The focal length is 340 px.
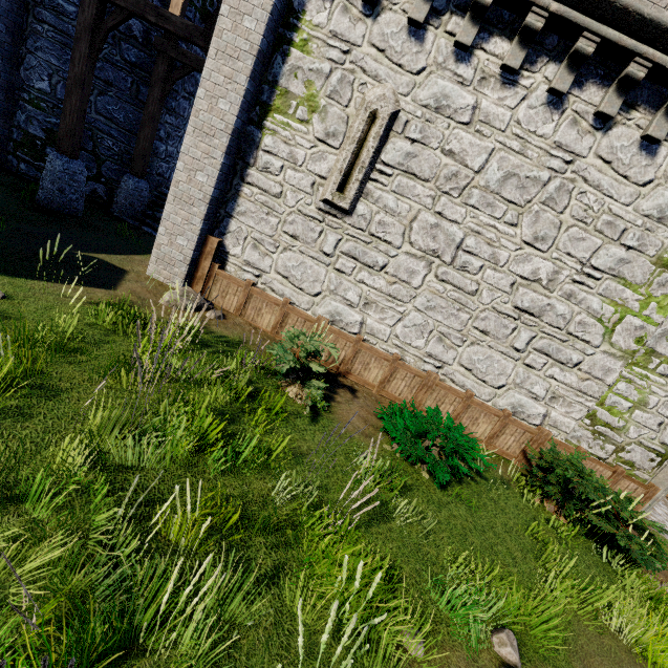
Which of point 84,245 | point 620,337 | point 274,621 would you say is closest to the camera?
point 274,621

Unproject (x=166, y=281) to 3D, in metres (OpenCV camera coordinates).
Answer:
(-4.09, -1.28, 8.19)

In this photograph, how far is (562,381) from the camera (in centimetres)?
789

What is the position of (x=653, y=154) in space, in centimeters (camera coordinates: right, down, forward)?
(619, -347, 649)

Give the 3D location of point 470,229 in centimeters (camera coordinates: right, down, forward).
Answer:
(298, -229, 733)

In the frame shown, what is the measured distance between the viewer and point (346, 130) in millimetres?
7178

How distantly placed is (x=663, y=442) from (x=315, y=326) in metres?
8.62

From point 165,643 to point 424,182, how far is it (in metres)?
7.98

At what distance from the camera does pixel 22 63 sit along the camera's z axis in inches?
386

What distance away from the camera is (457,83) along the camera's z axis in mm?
6660

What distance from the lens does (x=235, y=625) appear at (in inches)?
115

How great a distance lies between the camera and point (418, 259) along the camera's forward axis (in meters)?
7.65

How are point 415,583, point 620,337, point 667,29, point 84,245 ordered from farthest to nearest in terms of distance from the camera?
point 84,245 > point 620,337 > point 667,29 > point 415,583

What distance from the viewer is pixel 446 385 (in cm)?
813

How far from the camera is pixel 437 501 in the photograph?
5695 millimetres

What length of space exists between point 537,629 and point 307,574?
3198 millimetres

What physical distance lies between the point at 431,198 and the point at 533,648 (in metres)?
7.46

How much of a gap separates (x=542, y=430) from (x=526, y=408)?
0.59 m

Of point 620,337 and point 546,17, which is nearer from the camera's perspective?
point 546,17

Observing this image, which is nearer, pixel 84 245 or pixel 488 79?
pixel 488 79

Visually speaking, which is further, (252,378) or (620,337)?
(620,337)

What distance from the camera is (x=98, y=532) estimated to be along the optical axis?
119 inches

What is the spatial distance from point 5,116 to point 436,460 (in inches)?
601
